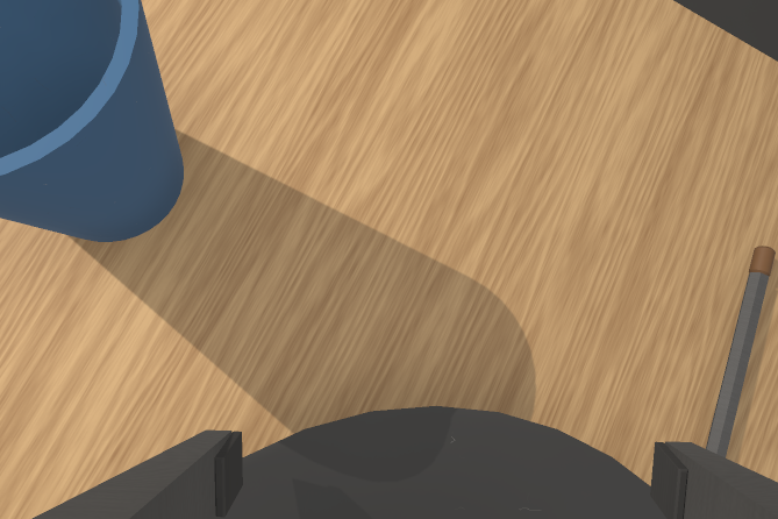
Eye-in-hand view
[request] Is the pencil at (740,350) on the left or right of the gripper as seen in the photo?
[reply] right
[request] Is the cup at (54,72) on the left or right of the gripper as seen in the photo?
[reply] left
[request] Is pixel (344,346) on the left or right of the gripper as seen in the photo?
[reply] left
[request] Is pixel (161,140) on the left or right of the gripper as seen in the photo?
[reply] left
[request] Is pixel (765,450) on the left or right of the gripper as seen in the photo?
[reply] right
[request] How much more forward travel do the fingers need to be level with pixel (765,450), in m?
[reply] 0.066
